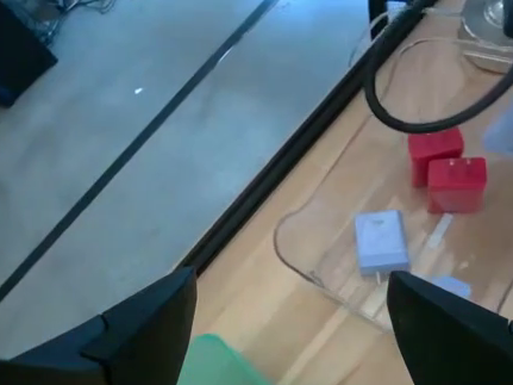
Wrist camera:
When a scanner sweeps this picture from top to bottom, does it reach the blue block at (382,246) earlier than the red block at (439,144)? Return JSON.
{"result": "no"}
If the image is read out row by row starting from the top, is the blue block at (382,246) reached after the red block at (439,144)? Return JSON.
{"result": "yes"}
Measured horizontally, which side edge of the photo is a longer distance from the red block at (439,144): left or right? Return JSON.
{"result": "left"}
If the gripper visits the red block at (439,144) and then comes home, is the homeward part of the trip rightward as seen from the wrist camera? Return JSON.
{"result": "no"}
